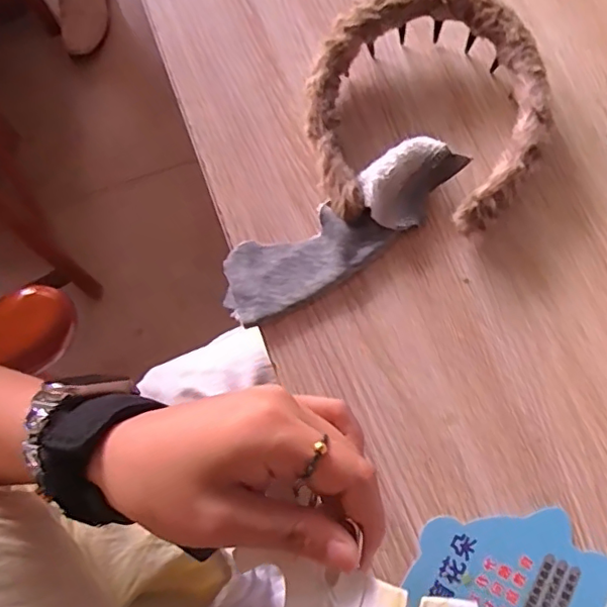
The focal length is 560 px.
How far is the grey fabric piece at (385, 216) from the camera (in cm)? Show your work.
Endpoints: (226, 308), (468, 157)
Real span: about 17.7 cm
Apparent span = sqrt((468 - 226)^2 + (308 - 157)^2) = 285 px
Distance from the camera = focal length * real span / apparent span = 560 * 17.7 / 285 = 34.8 cm
